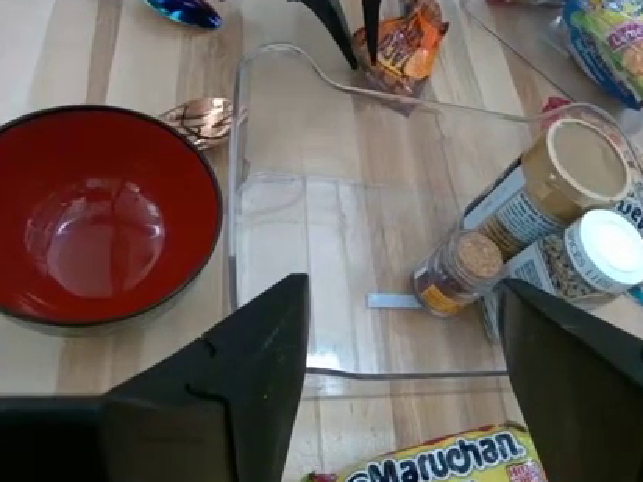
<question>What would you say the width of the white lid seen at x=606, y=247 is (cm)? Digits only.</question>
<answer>4.3</answer>
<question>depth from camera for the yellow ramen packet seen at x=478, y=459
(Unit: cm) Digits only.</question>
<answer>25.9</answer>
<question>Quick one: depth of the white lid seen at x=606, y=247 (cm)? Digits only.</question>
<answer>26.6</answer>
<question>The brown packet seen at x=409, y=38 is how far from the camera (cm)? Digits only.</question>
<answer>43.9</answer>
